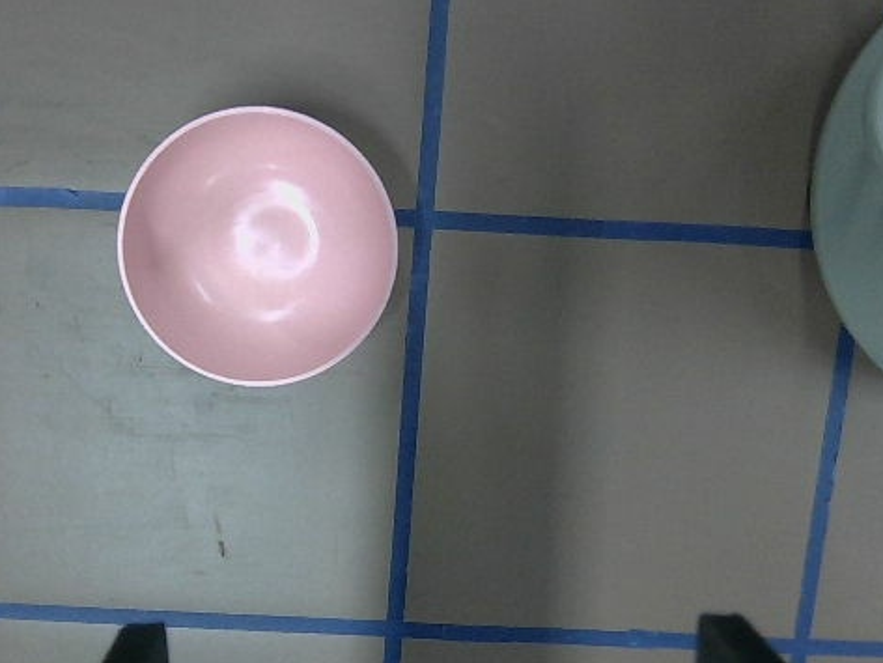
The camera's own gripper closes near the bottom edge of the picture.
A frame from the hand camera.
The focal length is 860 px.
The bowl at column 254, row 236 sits 33 centimetres from the gripper's fingertips.
